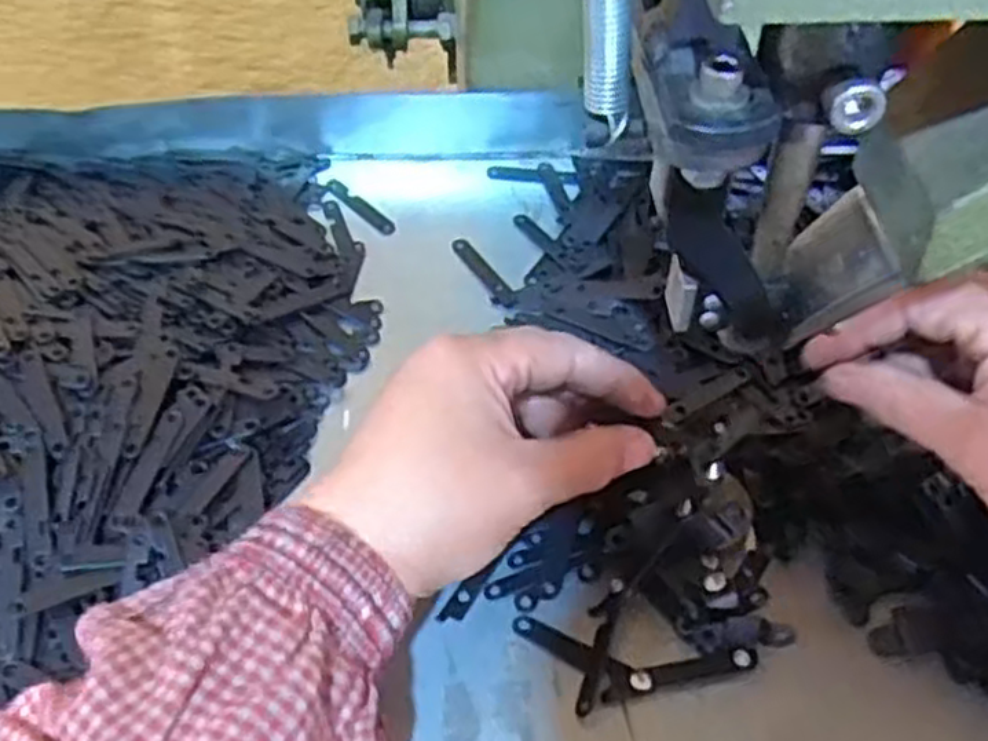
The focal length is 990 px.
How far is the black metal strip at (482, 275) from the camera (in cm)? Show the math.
Opposite edges: (453, 241), (512, 306)
True span ≈ 4.3 cm
Apparent span = √((512 − 453)² + (306 − 241)²) = 88 px
Distance from the camera = focal length × true span / apparent span = 990 × 4.3 / 88 = 48.4 cm
